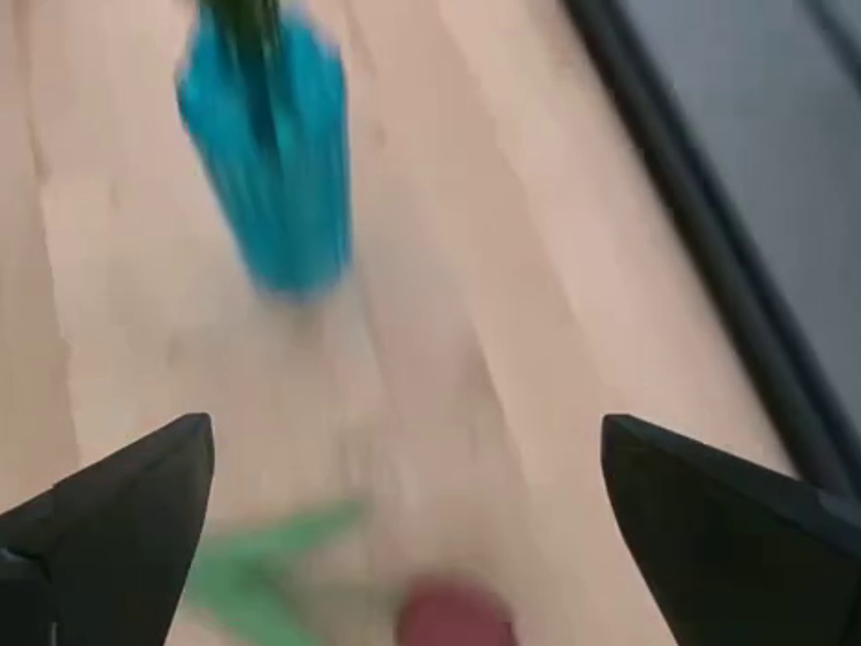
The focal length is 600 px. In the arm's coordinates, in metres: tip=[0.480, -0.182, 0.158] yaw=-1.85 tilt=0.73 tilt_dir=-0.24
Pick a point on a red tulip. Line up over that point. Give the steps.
Red tulip: at (454, 622)
Going straight down, the gripper lands at: (387, 510)
Offset right in the picture: about 0.023 m
Offset up in the picture: about -0.041 m
Picture right, in the arm's axes = (cos(yaw), sin(yaw)) = (cos(-1.85), sin(-1.85)) = (-0.276, -0.961)
Picture up, in the arm's axes = (-sin(yaw), cos(yaw)) = (0.961, -0.276)
Move = offset right * picture right + offset up * picture up = 0.023 * (-0.276, -0.961) + (-0.041) * (0.961, -0.276) = (-0.046, -0.011) m
Goal = tip + move = (0.480, -0.182) + (-0.046, -0.011) = (0.434, -0.193) m
Length of the move = sqrt((-0.046)^2 + (-0.011)^2) = 0.047 m
Lined up before the move (within 0.02 m)? 0.047 >= 0.02, so no
